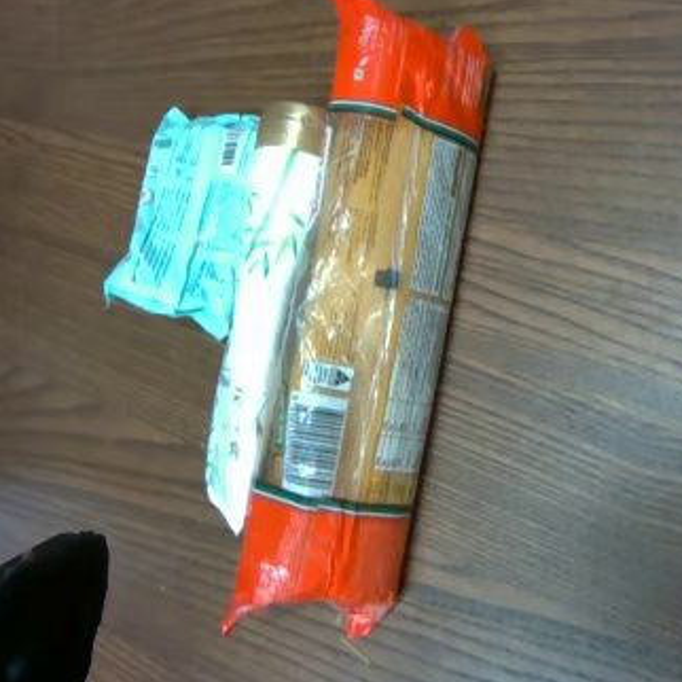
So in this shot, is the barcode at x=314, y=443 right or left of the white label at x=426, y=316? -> Left.
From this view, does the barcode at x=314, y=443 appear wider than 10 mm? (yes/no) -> Yes.
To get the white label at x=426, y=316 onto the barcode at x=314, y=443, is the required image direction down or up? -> Down.
